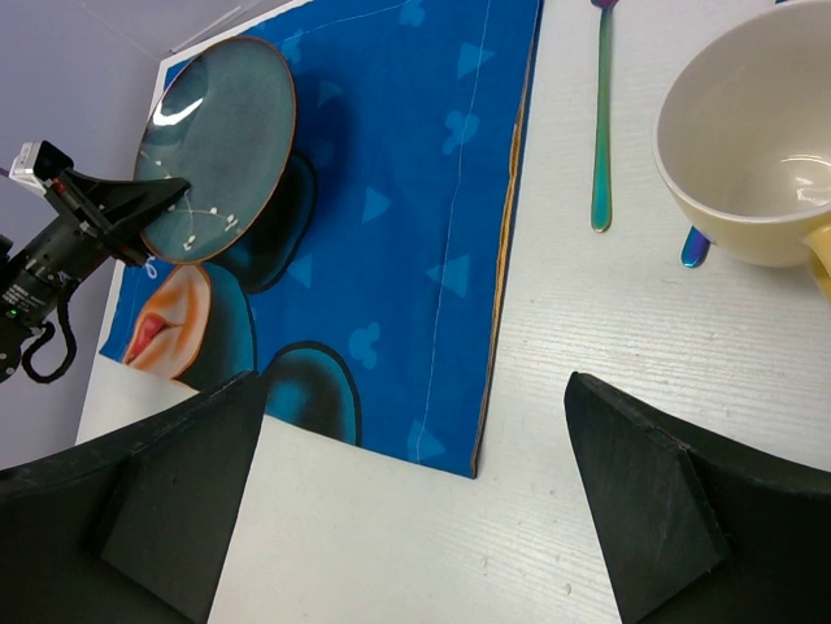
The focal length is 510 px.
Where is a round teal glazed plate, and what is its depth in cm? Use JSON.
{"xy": [221, 126], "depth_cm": 47.7}
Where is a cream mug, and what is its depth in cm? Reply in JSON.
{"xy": [743, 129], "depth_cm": 22.0}
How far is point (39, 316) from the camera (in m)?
0.461
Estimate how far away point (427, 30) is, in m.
0.418
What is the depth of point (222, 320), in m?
0.520
